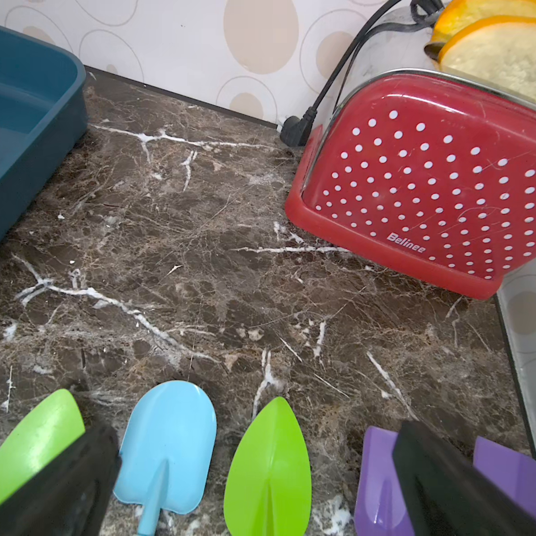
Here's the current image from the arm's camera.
[request] how much further does the gripper need to advance to be level with the green shovel at (268,464)
[reply] Roughly 9.5 cm.
[request] With 17 cm more along my pointing direction, would I still be short of the light-blue shovel at (169,446)?
[reply] No.
[request] Determine the lateral and vertical displacement of the end effector required to align it with the green shovel at (268,464) in the gripper's own frame.
[reply] Right: 0.8 cm, down: 16.4 cm.
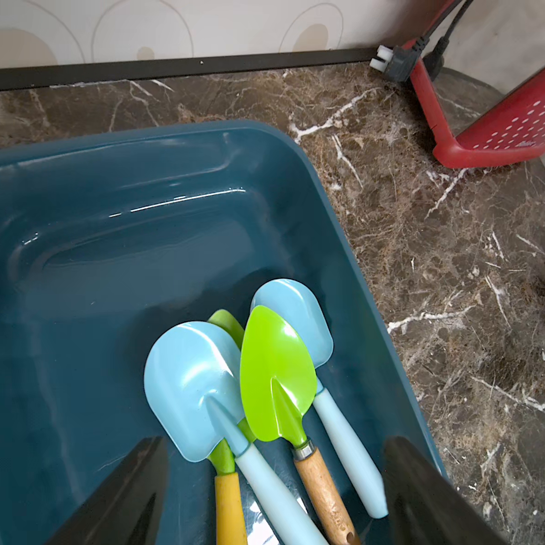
[request] how much further does the gripper need to advance to be level with the yellow-handled shovel at (231,507)
[reply] Roughly 6.2 cm.
[request] With 30 cm more along my pointing direction, would I still be short of the green shovel at (275,373)?
[reply] No.
[request] Determine the lateral and vertical displacement of the end effector required to align it with the yellow-handled shovel at (231,507) in the gripper's own frame.
[reply] Left: 2.9 cm, down: 14.4 cm.
